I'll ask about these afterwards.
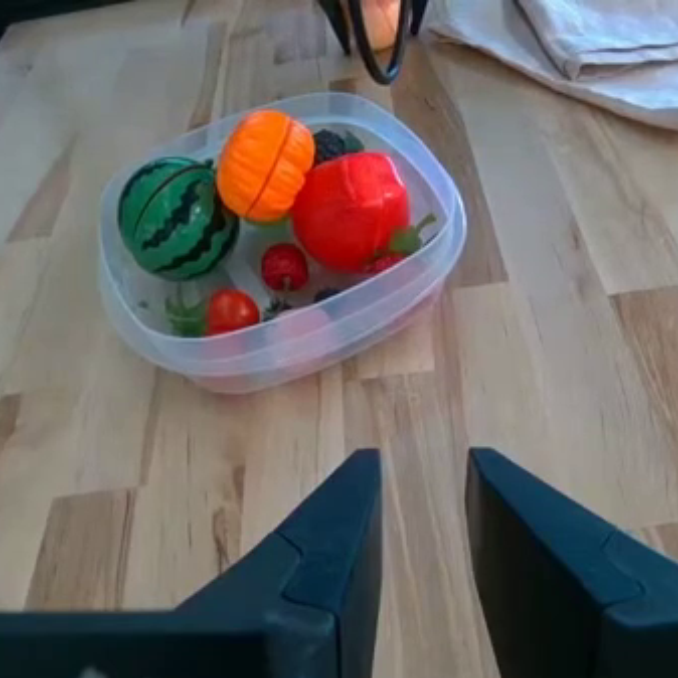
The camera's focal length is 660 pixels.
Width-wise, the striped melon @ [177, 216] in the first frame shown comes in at 50 mm.
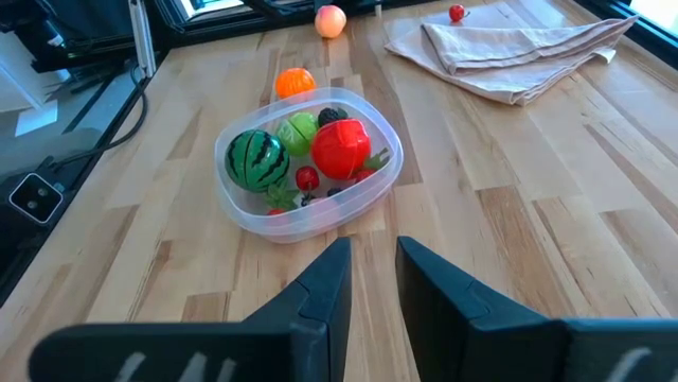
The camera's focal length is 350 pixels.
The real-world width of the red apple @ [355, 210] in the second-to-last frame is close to 56 mm.
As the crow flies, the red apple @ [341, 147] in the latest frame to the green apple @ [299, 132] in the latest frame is 49 mm.
